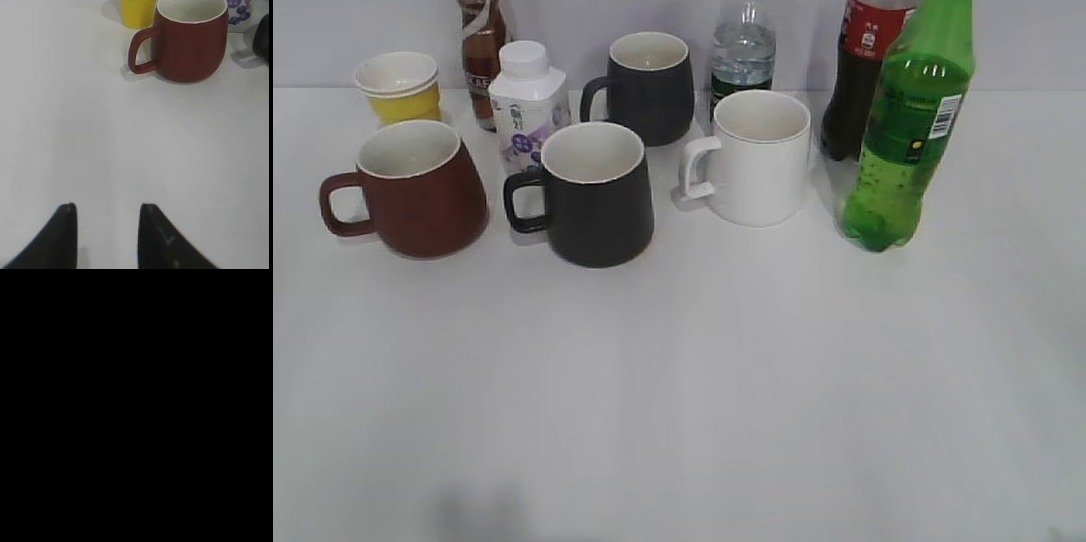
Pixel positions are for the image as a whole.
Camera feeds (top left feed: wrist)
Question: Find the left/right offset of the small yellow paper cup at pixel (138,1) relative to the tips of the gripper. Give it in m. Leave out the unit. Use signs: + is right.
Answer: 0.050

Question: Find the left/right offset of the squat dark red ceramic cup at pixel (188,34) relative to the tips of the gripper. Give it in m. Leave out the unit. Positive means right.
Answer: 0.091

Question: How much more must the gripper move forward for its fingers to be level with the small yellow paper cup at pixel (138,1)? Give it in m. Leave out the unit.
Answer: 0.413

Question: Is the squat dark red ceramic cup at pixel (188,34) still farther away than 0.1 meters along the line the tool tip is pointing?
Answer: Yes

